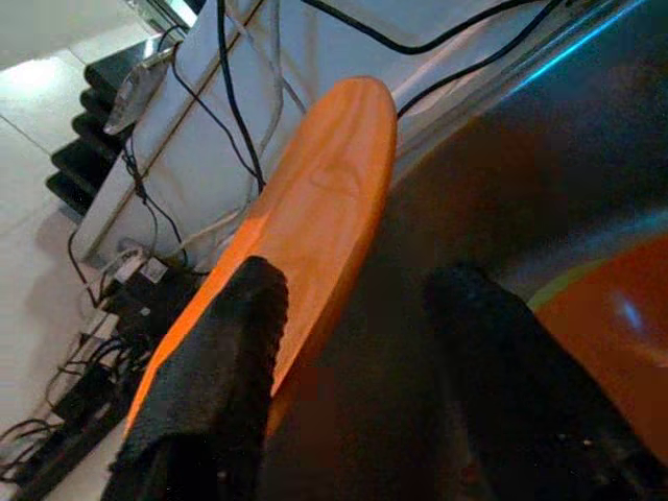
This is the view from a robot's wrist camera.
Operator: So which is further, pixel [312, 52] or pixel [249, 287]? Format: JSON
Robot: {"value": "pixel [312, 52]"}
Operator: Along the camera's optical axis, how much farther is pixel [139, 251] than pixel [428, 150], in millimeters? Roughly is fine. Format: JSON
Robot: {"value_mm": 377}
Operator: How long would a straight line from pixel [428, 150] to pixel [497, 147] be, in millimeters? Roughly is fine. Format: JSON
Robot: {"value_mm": 57}
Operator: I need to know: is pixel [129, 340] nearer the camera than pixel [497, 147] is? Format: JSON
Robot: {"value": false}
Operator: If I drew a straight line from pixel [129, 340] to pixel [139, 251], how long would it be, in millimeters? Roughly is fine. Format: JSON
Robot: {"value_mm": 159}
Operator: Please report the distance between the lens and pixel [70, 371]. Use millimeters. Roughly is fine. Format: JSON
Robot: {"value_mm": 745}
